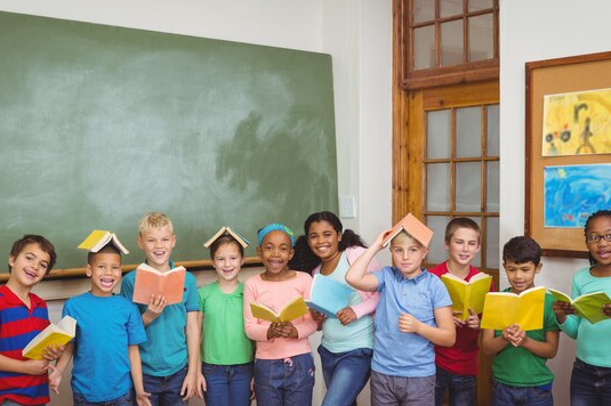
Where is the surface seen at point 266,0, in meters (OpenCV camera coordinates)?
(-0.21, -1.07, 4.03)

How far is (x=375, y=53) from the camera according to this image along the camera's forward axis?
13.5ft

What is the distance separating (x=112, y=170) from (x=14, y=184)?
0.43 metres

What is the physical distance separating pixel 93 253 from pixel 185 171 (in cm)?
91

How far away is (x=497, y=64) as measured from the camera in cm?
365

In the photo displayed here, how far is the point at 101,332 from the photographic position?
8.98 feet

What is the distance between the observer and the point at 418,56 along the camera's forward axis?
4.12 m

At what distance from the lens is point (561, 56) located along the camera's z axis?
314 centimetres

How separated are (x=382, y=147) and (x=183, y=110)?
1.14 meters

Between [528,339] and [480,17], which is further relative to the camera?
[480,17]

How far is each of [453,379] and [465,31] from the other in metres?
1.81

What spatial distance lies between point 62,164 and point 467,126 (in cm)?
199

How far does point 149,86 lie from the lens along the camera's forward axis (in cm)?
351

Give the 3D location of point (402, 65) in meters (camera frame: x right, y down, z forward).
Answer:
(0.53, -0.75, 4.16)

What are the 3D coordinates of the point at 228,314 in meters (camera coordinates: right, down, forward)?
(-0.31, 0.44, 3.03)

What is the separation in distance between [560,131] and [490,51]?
2.52 feet

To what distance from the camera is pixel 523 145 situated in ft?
10.8

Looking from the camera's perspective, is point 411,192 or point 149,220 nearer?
point 149,220

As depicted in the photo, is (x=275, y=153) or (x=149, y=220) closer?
(x=149, y=220)

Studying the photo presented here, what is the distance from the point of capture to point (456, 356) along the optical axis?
9.79 ft

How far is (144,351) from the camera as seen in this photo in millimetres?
2932
